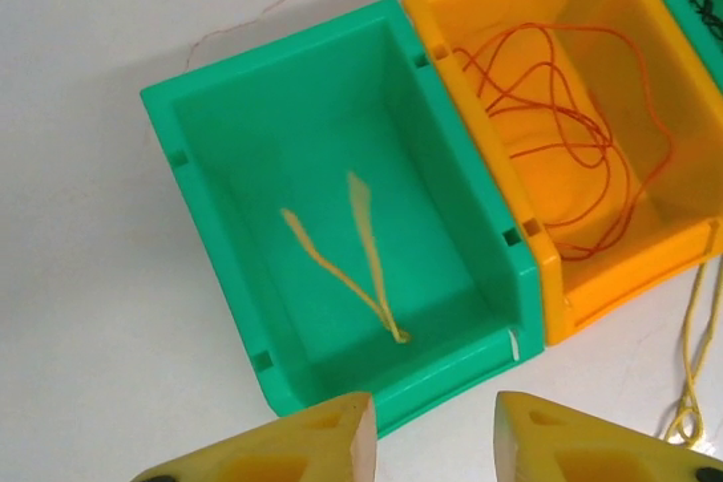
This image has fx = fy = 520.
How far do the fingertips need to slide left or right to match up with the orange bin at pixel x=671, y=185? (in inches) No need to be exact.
Right 5 in

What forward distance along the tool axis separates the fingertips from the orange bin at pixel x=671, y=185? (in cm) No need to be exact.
20 cm

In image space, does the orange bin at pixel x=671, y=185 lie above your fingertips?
Yes

